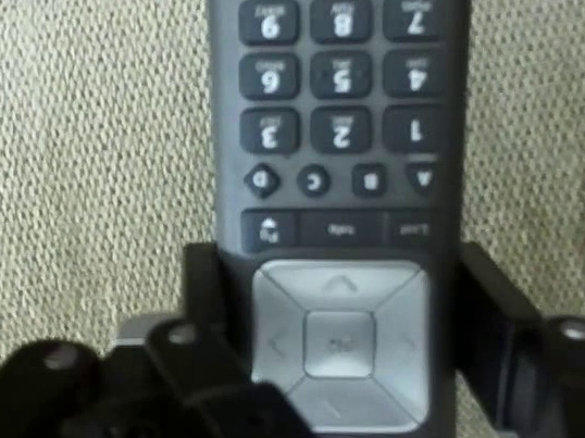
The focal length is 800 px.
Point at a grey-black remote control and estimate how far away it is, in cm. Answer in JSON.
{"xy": [339, 87], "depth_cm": 14.5}
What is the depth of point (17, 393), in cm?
10.8
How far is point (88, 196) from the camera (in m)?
0.26
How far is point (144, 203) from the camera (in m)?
0.26
